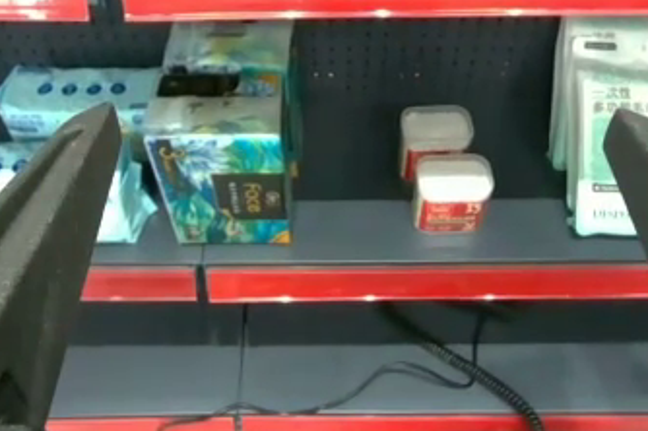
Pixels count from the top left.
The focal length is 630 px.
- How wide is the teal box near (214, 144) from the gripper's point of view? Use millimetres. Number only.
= 130
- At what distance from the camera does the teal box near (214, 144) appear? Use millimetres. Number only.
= 600
